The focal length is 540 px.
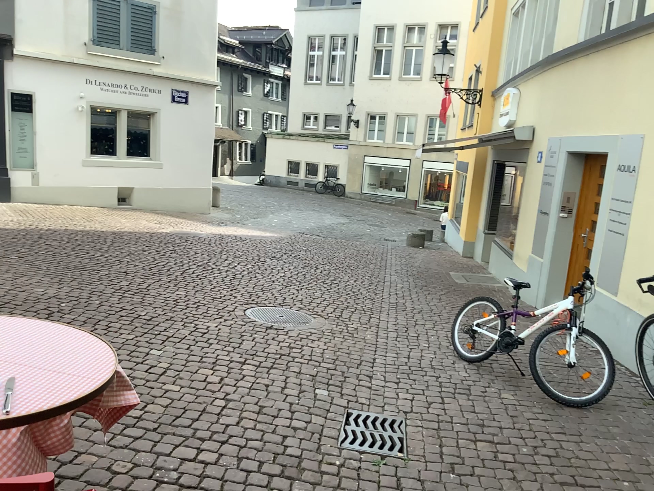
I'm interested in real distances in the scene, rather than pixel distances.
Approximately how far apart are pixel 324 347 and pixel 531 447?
1.96 m

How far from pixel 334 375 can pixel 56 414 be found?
9.39 feet

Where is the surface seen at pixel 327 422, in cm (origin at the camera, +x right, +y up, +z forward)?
(3, -107, 330)

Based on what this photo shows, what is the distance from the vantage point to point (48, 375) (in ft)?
5.02

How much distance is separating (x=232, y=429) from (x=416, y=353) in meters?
2.30

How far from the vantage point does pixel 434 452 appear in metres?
3.04

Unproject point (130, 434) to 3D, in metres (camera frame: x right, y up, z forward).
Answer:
(-0.98, -0.96, 2.78)

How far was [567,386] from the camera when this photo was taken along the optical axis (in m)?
4.13

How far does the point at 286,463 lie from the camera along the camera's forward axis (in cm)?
273

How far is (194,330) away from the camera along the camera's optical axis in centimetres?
464

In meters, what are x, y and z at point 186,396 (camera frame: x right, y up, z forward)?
(-0.83, -0.93, 3.35)

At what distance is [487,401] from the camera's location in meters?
3.87

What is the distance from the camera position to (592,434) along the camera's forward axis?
342cm

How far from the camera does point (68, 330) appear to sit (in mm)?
1841

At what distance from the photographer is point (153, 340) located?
426 centimetres
